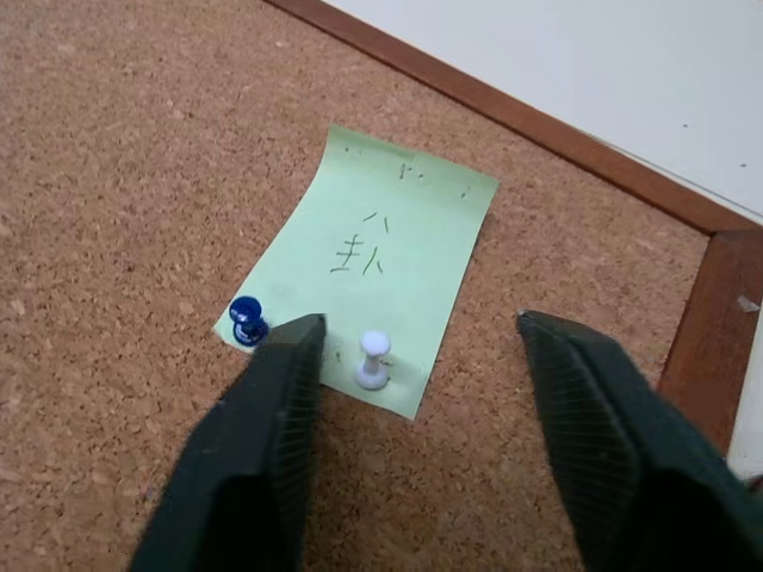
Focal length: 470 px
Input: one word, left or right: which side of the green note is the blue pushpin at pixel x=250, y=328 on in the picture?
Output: left
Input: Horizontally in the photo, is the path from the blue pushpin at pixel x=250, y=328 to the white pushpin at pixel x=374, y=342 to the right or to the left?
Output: right
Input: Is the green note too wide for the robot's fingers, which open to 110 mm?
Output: no
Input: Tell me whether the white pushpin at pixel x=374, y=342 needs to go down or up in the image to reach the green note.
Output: up
